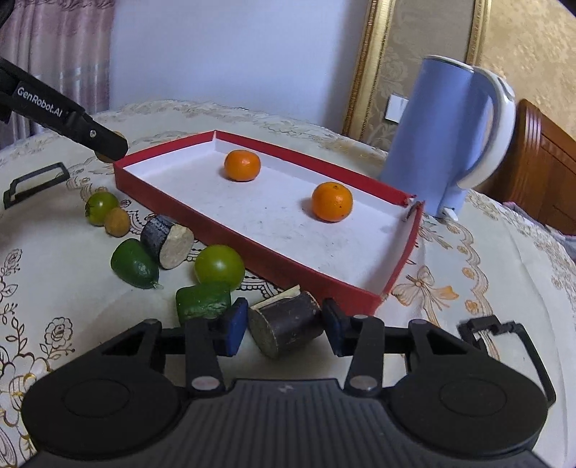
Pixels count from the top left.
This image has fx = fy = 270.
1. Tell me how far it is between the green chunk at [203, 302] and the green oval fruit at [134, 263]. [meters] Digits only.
0.067
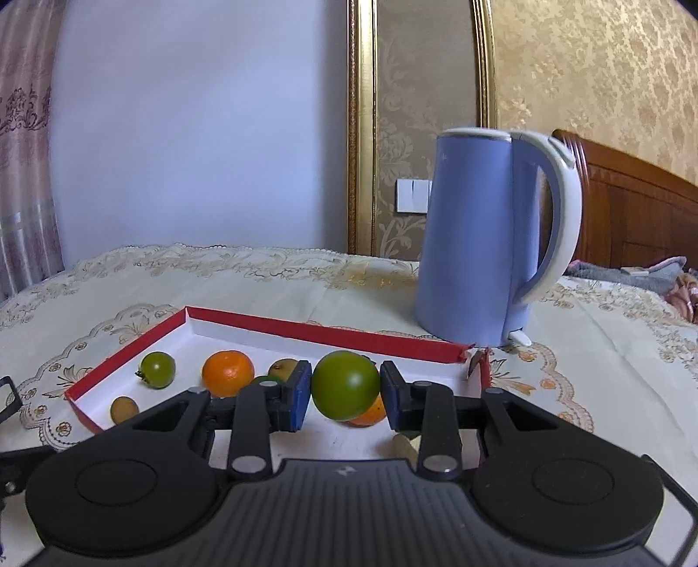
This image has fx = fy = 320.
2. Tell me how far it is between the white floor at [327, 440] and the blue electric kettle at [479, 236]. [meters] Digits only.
0.238
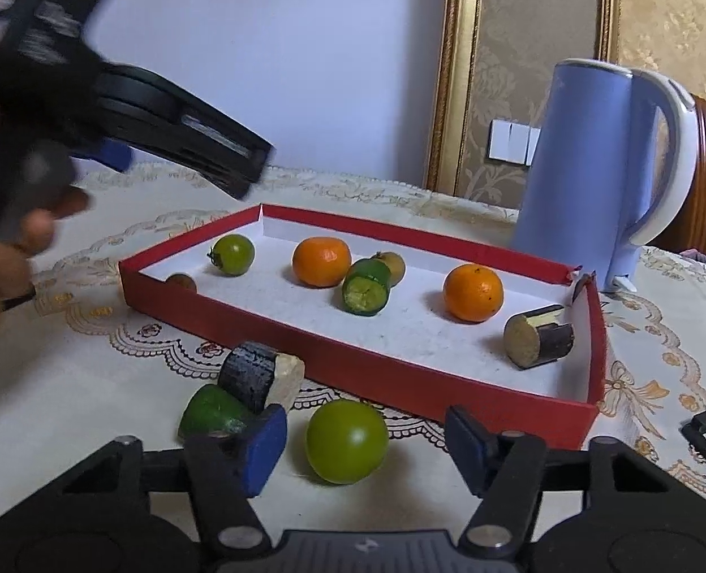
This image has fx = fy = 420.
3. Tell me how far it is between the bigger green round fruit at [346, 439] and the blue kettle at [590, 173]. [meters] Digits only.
0.349
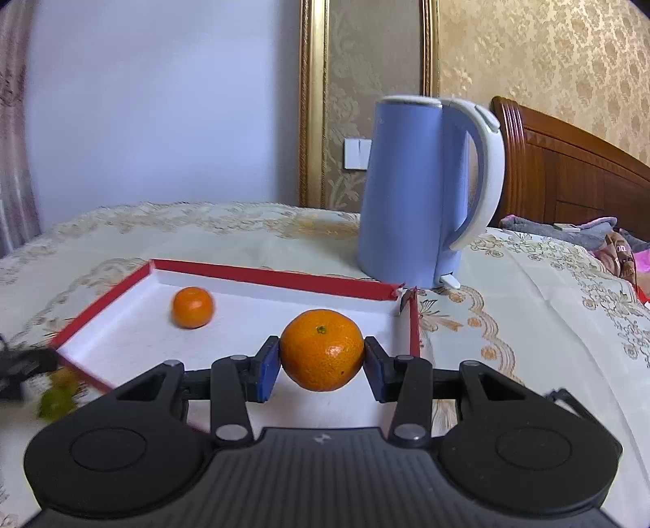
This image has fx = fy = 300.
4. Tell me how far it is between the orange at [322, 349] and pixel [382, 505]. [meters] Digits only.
0.088
